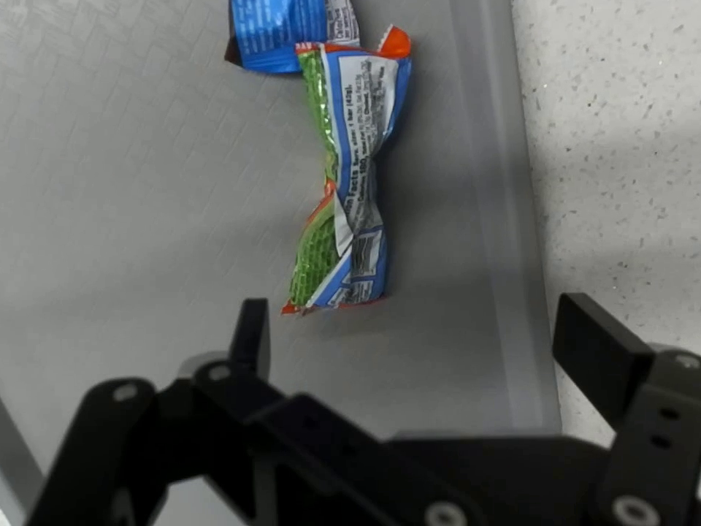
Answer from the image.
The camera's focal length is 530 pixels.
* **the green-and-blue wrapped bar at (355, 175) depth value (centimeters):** 20.5
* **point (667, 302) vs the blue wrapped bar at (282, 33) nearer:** blue wrapped bar at (282, 33)
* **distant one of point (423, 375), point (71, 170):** point (423, 375)
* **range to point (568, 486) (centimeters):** 8.5
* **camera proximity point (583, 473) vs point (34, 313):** point (583, 473)
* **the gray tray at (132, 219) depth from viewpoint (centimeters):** 24.6
